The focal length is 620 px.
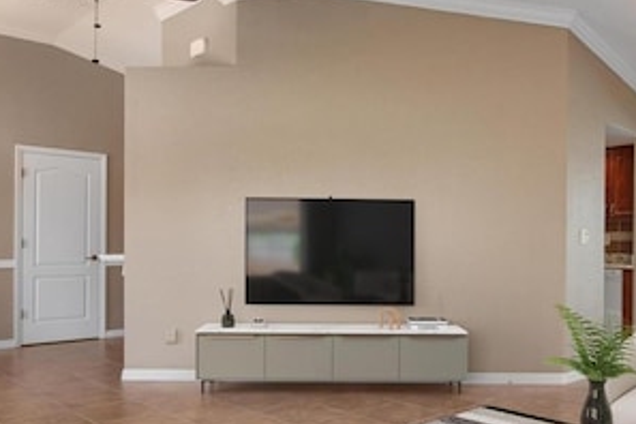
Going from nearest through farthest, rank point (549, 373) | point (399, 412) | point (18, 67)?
point (399, 412) < point (549, 373) < point (18, 67)

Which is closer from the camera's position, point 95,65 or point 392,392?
point 392,392

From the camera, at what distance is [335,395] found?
4.57 metres

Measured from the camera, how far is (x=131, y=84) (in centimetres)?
526

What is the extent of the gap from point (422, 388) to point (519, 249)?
53.9 inches

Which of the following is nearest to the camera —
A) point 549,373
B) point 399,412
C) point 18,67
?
point 399,412

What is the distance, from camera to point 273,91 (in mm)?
5178

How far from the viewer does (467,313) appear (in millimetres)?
4993

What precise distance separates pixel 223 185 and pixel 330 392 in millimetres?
1878

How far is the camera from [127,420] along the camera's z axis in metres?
3.99

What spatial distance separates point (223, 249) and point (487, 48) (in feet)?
8.90

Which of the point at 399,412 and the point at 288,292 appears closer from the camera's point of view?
the point at 399,412

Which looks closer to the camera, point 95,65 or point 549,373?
point 549,373

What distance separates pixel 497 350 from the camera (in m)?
4.94

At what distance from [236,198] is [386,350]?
173cm

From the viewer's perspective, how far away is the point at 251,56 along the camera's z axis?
519cm

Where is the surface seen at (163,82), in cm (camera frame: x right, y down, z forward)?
(-125, -105, 523)

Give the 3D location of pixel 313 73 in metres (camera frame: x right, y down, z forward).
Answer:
(-0.02, -1.12, 5.16)

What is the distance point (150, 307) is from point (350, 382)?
174 centimetres

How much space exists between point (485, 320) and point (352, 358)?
3.88ft

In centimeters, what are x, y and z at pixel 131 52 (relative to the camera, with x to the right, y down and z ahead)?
(-207, -177, 720)

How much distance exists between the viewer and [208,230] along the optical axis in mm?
5149

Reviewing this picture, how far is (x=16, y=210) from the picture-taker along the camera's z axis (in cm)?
686
